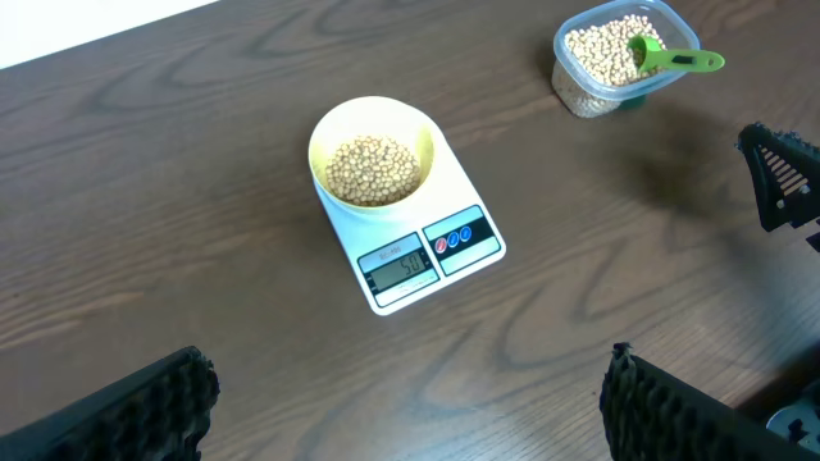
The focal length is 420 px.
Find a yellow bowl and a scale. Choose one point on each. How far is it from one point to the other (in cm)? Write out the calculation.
Yellow bowl: at (372, 115), depth ≈ 41.8 cm
Scale: at (423, 241), depth ≈ 42.5 cm
Offset across the image ≈ 13.6 cm
Depth offset = 42.5 − 41.8 = 0.7 cm
Distance = √(offset across the image² + depth offset²) = √(13.6² + 0.7²) = 13.6 cm
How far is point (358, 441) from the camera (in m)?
0.375
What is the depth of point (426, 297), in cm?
42.3
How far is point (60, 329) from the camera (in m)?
0.394
